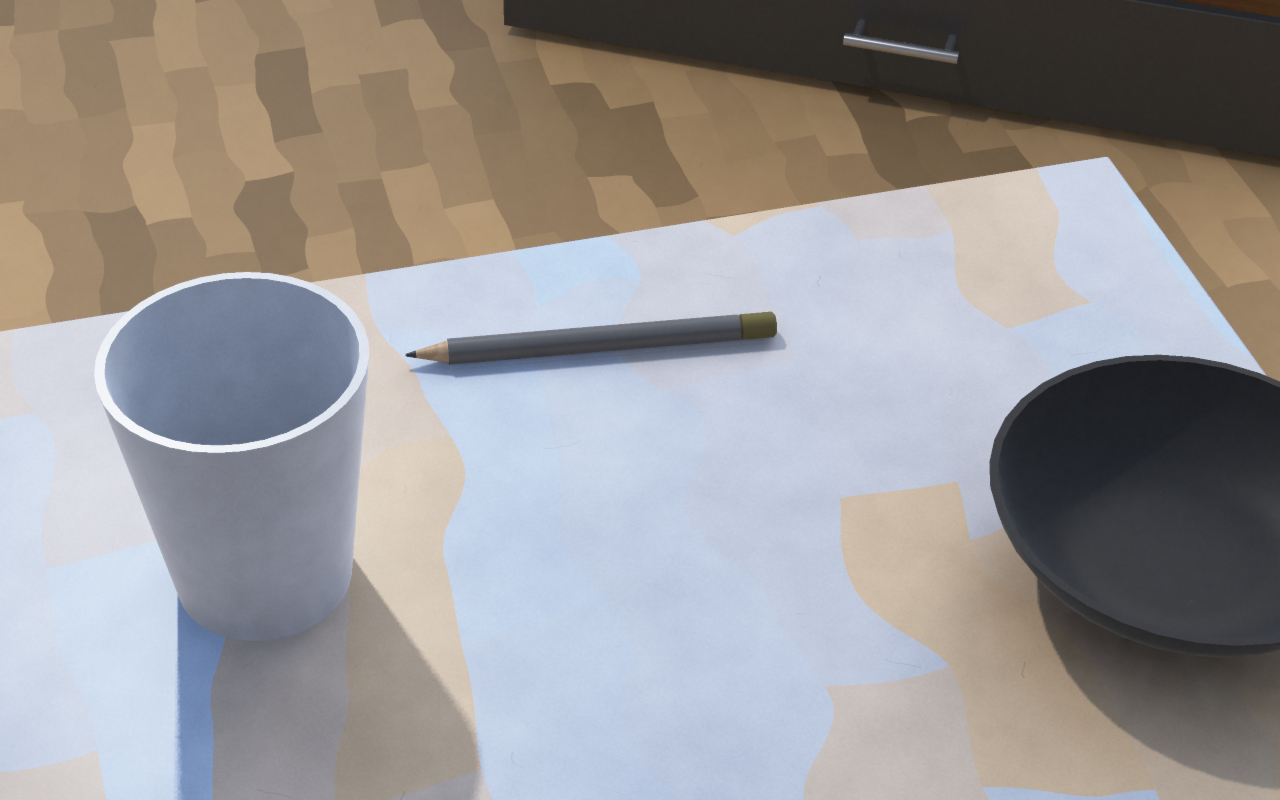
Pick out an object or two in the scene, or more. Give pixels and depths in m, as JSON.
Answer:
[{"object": "cup", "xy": [252, 501], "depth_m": 0.658}, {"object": "pen", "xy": [600, 338], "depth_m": 0.816}]

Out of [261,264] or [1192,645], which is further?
[261,264]

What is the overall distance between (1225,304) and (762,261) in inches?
41.43

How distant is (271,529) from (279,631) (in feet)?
0.181

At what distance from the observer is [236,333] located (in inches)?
27.92

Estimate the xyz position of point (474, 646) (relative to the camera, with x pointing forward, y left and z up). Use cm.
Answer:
(71.4, 5.4, -8.1)

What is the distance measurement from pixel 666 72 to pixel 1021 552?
1405 mm

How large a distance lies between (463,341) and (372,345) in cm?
3.8

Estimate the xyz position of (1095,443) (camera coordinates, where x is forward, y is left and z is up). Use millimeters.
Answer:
(772, -162, -15)

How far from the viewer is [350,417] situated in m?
0.664

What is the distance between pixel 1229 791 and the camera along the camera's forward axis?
0.675 metres

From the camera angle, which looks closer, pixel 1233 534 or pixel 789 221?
pixel 1233 534

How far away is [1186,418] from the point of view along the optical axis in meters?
0.776

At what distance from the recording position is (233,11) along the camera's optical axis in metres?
2.124

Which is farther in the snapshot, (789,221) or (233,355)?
(789,221)

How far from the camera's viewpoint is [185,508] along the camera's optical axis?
2.174 feet

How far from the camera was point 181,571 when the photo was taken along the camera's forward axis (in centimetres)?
69.6

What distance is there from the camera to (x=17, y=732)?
2.246 ft
